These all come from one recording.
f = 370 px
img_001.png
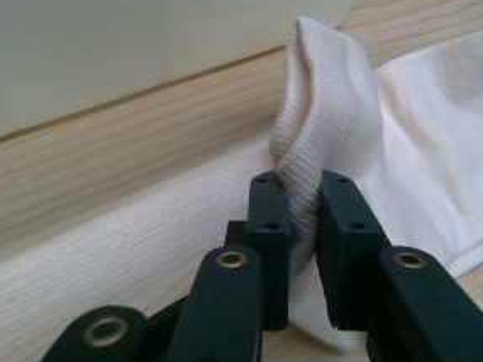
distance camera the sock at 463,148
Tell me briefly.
Depth: 14.9 cm.

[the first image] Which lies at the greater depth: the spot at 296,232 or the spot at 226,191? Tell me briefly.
The spot at 226,191 is deeper.

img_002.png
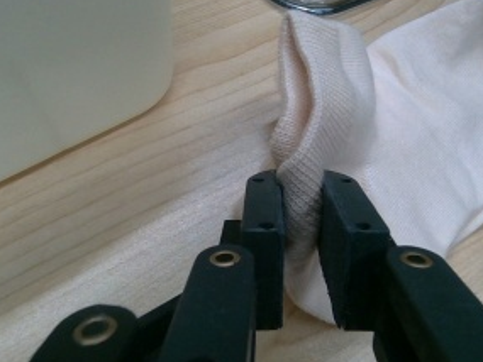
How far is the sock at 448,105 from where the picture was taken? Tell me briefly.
It's roughly 15.6 cm from the lens.

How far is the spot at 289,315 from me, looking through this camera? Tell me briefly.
10.5 cm or so.

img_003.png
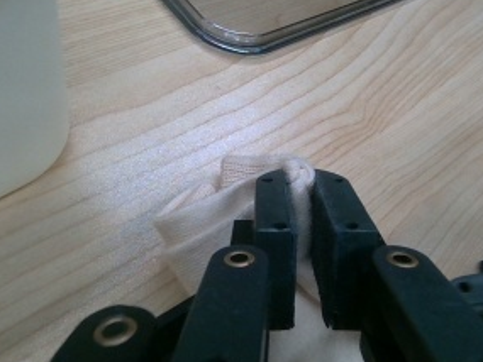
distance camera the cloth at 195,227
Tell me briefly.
Estimated at 11.1 cm.

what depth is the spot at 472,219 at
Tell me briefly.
The spot at 472,219 sits about 17.1 cm away.

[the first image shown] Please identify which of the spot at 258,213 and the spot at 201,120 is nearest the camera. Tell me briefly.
Should be the spot at 258,213.

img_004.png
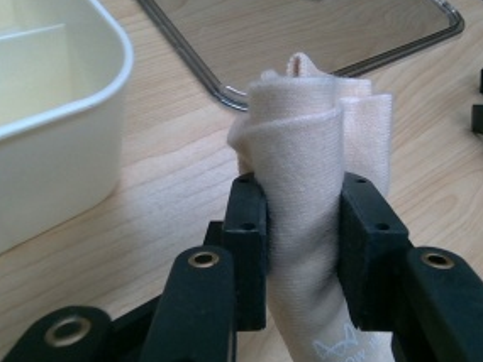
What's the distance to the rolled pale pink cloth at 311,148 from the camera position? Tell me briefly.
8.5 cm or so.

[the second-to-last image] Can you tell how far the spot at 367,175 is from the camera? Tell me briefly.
Estimated at 16.6 cm.

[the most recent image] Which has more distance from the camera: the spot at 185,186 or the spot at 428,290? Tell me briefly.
The spot at 185,186 lies farther out.

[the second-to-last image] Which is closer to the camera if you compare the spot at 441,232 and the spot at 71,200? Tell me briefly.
Going with the spot at 71,200.

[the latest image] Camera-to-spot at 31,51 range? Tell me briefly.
It's about 15.9 cm away.

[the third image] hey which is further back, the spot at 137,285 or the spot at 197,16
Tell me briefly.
Farther: the spot at 197,16

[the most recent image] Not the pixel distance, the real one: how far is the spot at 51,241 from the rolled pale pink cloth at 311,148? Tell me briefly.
~13.0 cm

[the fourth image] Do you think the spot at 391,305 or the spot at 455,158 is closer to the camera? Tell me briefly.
The nearer one is the spot at 391,305.

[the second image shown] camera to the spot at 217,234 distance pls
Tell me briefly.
Roughly 13.0 cm from the viewpoint.

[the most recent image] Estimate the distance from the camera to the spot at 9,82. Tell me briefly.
Estimated at 16.3 cm.

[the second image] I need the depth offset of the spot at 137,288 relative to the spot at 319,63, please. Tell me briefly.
Looks like 2.3 cm.

